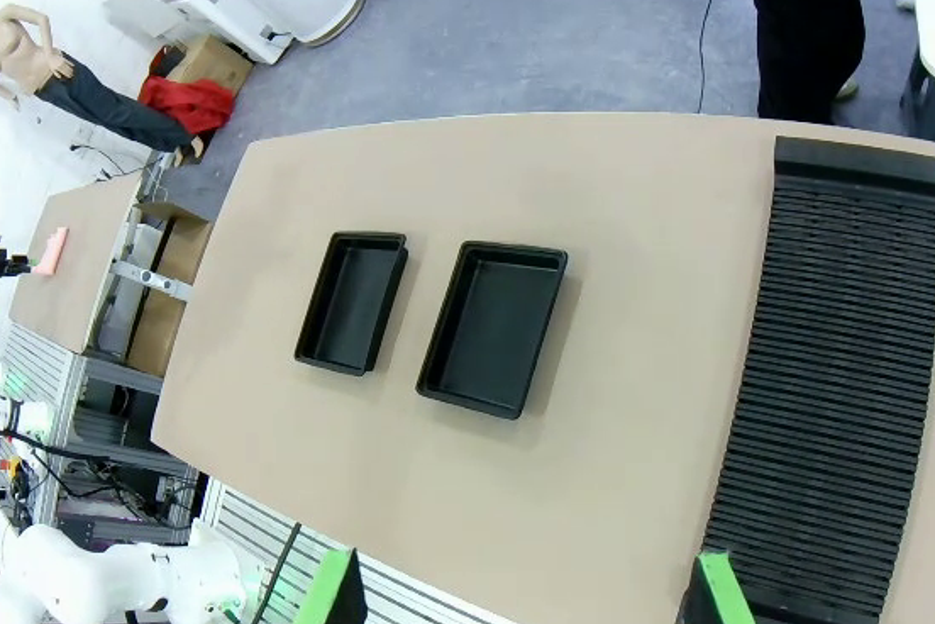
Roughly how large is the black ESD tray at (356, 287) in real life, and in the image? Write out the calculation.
Real span ≈ 19.2 cm
Opposite edges: (331, 369), (372, 232)
Span in the image = √((372 − 331)² + (369 − 232)²) = 143 px
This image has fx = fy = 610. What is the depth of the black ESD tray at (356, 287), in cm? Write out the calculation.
Distance from the camera = focal length × real span / span in the image = 610 × 19.2 / 143 = 81.9 cm
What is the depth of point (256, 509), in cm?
98.7
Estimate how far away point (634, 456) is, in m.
0.59
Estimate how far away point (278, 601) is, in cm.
93.7
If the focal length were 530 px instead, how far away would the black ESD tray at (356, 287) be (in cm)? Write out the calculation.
Distance from the camera = focal length × real span / span in the image = 530 × 19.2 / 143 = 71.2 cm
